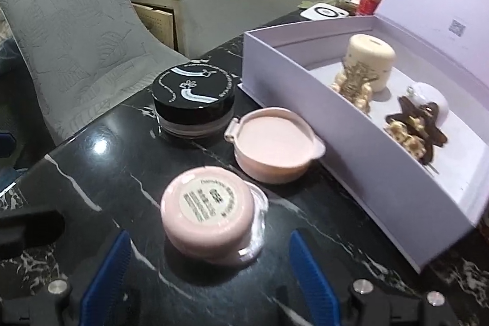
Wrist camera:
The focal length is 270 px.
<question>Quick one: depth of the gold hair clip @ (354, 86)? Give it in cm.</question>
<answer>Around 21.7 cm.</answer>
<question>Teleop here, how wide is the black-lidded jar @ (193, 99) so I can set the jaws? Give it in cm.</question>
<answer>Around 6.0 cm.</answer>
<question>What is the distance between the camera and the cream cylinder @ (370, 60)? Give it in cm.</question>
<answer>Around 22.0 cm.</answer>
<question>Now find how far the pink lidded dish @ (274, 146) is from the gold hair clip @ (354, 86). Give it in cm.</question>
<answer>Around 11.1 cm.</answer>
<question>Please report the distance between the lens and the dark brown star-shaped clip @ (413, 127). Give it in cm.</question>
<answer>Around 17.7 cm.</answer>
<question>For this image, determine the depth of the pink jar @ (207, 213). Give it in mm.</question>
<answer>Around 133 mm.</answer>
